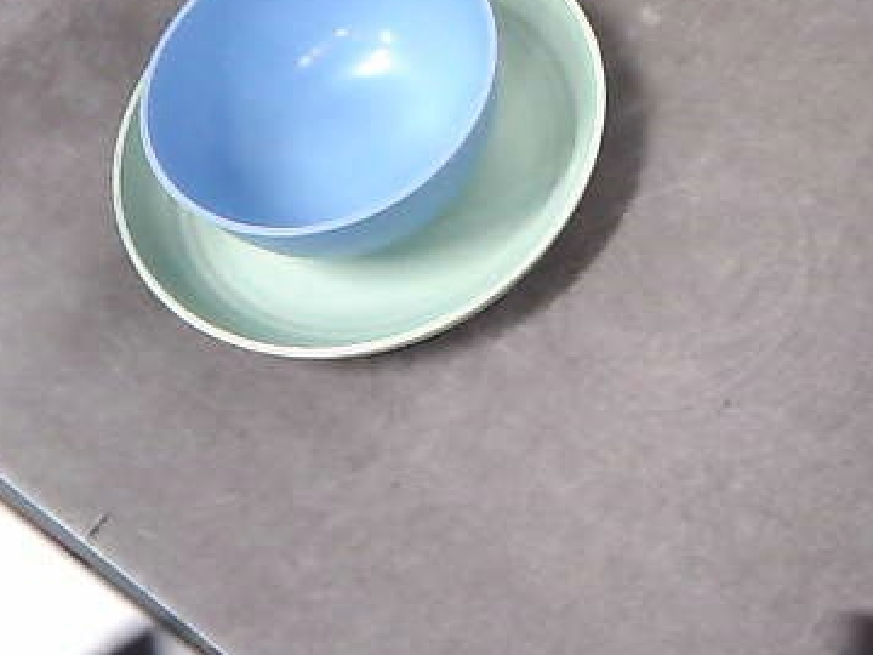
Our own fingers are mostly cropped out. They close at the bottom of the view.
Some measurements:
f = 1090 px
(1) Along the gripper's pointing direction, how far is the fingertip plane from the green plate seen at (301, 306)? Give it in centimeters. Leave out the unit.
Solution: 30.2
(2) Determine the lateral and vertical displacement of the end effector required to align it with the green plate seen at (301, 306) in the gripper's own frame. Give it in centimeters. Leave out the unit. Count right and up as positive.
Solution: [-8.0, -5.2]
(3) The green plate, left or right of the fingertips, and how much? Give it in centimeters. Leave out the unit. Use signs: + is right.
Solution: -8.0
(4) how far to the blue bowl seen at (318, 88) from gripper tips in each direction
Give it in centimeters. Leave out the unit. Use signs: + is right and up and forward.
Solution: [-7.7, +2.4, +35.9]
